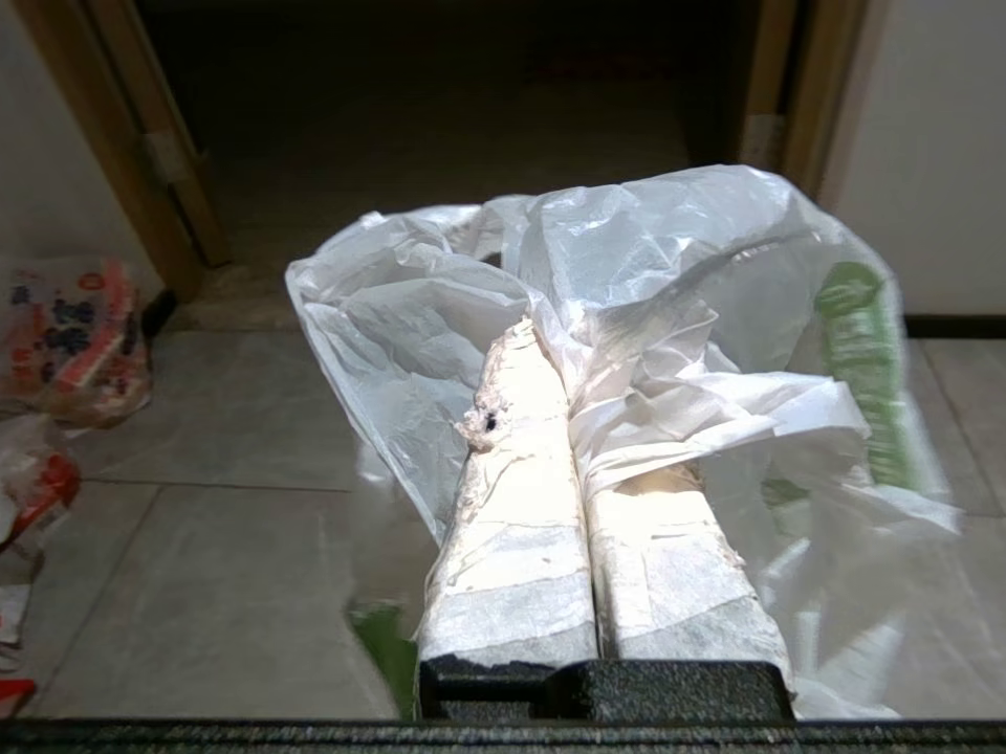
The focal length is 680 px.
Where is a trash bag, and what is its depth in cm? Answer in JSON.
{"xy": [53, 359], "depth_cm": 106.2}
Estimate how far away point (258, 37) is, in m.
2.548
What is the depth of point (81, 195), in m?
1.155
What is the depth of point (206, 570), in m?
0.938
